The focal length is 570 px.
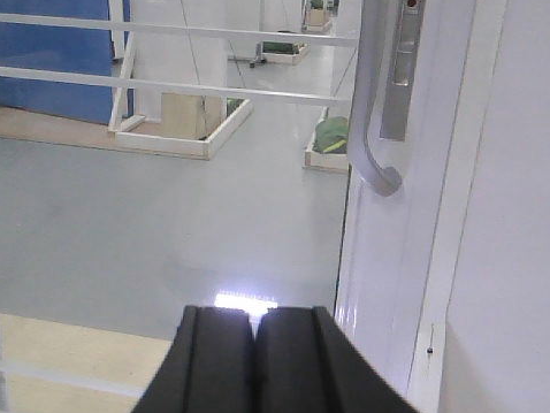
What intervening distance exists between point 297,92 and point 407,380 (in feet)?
1.318

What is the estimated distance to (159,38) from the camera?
0.650 m

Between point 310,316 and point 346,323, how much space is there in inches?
25.76

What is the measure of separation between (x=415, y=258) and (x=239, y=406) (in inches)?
25.05

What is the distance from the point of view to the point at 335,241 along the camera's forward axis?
0.725 meters

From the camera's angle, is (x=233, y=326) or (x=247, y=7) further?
(x=247, y=7)

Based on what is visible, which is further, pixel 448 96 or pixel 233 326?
pixel 448 96

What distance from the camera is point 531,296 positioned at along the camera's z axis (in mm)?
697

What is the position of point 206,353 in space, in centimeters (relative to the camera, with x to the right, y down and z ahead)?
(-1.1, 2.4, 9.4)

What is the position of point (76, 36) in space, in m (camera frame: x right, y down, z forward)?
(-0.236, -0.203, 0.667)

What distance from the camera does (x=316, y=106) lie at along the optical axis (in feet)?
2.145

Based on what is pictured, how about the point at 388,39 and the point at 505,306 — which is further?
the point at 505,306

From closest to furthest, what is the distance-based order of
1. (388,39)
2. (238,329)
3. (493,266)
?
(238,329), (388,39), (493,266)

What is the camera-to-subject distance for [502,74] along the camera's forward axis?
0.607 meters

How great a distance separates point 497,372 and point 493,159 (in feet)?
0.930

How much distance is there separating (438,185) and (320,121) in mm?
154

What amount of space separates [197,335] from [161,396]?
0.055ft

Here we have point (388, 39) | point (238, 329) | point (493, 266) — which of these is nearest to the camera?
point (238, 329)

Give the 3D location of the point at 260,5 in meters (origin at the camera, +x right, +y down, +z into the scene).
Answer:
(-0.016, -0.221, 0.620)

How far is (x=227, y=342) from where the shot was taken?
9.7cm

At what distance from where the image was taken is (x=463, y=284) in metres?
0.706

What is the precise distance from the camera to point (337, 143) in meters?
0.672

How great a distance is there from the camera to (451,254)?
0.692 metres
